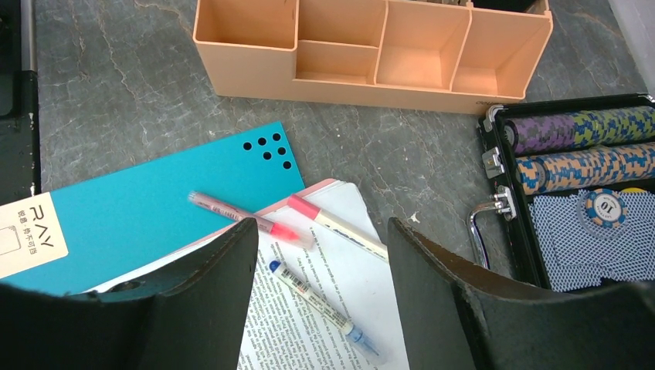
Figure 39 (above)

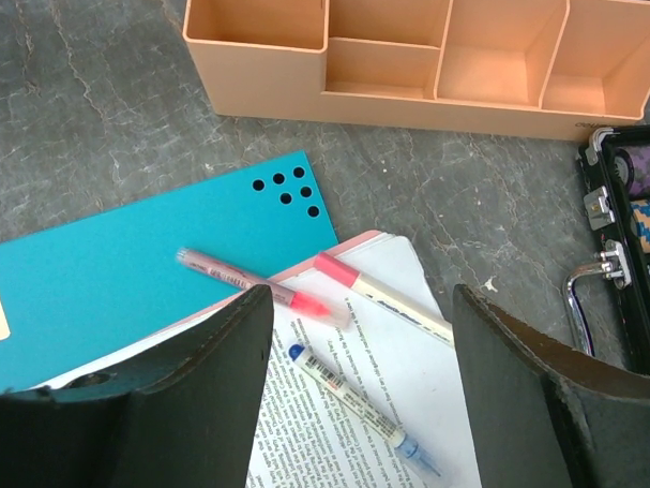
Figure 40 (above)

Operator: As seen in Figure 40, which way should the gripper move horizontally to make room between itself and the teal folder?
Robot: right
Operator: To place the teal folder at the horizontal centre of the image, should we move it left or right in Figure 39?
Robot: right
